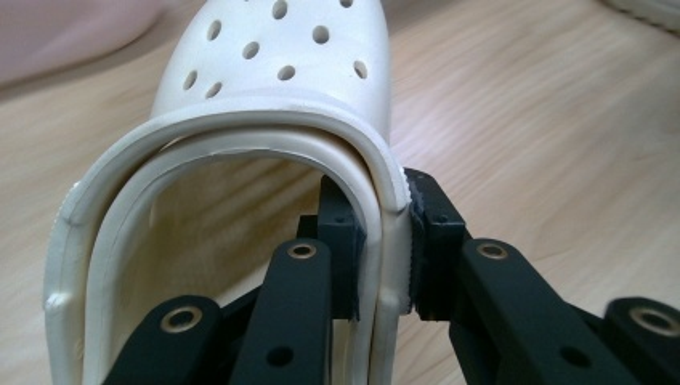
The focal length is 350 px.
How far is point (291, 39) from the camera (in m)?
0.11
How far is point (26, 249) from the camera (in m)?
0.17
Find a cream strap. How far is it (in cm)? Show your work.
Pixel: (270, 116)
Opposite edges: (71, 191), (406, 191)
Size in pixels = 406 - 71 = 335 px
True size ~ 8.0 cm
Distance = focal length * true size / size in pixels = 350 * 8.0 / 335 = 8.4 cm
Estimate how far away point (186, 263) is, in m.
0.18
